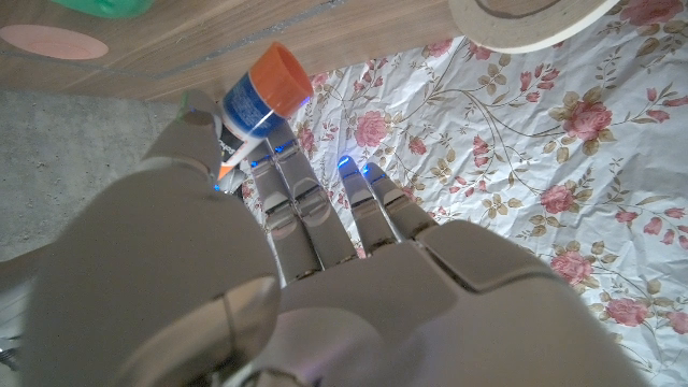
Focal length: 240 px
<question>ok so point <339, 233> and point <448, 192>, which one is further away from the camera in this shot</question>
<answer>point <448, 192></answer>
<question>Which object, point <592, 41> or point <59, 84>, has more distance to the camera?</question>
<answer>point <59, 84></answer>
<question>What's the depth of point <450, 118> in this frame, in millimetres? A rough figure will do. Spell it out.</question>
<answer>four hundred ninety-six millimetres</answer>
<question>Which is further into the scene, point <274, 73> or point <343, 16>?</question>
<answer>point <343, 16></answer>
